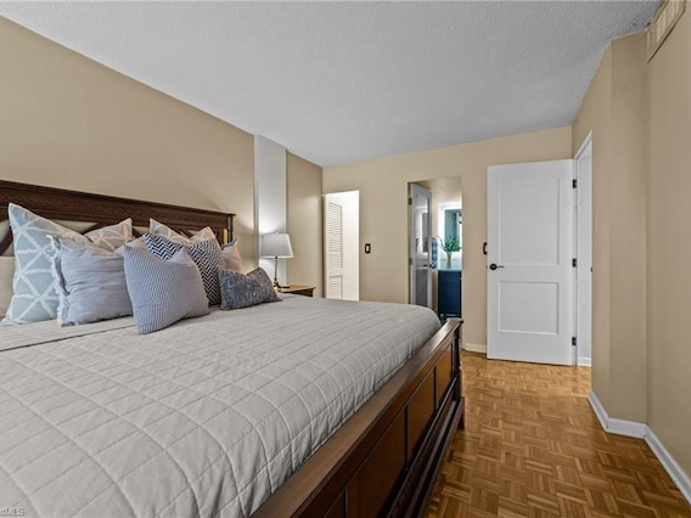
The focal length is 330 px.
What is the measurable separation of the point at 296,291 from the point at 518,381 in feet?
7.21

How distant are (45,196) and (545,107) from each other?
147 inches

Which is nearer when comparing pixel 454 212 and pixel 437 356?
pixel 437 356

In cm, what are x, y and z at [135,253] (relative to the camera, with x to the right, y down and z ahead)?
(-91, -2, 149)

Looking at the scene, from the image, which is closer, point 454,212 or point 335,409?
point 335,409

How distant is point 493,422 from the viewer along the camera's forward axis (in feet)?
6.79

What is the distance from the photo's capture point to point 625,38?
192cm

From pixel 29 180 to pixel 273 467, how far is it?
7.64ft

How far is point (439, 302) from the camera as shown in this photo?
17.5ft

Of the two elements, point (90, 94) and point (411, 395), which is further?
point (90, 94)

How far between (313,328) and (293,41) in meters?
1.76

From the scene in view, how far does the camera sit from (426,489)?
4.41ft

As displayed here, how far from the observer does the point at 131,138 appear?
250 centimetres

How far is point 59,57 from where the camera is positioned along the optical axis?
2.13 metres

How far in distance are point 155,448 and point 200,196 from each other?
2.74 metres

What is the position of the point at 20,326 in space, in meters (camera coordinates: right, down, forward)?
(-1.38, 0.29, 1.48)

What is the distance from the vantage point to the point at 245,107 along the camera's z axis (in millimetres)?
2924

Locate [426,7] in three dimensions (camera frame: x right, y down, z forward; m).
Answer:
(0.43, -1.34, 1.75)

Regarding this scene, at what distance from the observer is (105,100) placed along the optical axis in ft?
7.68

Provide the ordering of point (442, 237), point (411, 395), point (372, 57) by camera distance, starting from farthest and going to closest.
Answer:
point (442, 237) > point (372, 57) > point (411, 395)

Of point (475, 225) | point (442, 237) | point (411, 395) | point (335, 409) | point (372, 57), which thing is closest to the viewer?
point (335, 409)

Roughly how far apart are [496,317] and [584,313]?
31.1 inches

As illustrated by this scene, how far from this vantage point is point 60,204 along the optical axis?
207 centimetres
